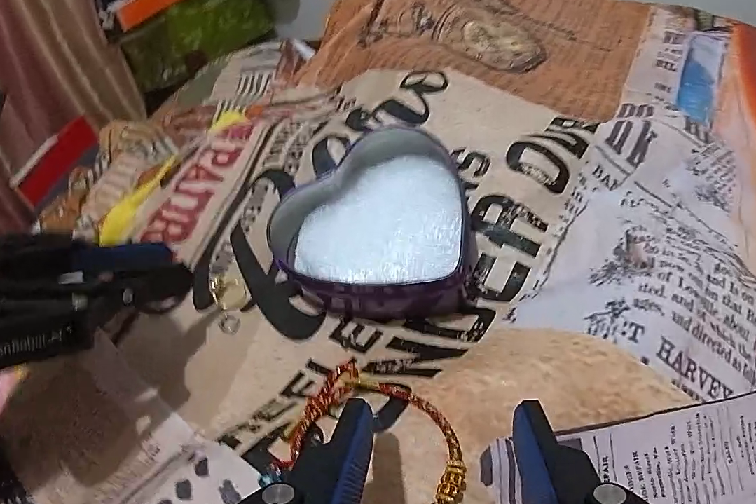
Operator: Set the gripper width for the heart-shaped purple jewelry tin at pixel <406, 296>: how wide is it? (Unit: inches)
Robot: 4.0 inches
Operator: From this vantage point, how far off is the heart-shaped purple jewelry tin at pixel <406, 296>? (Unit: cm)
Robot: 19.1 centimeters
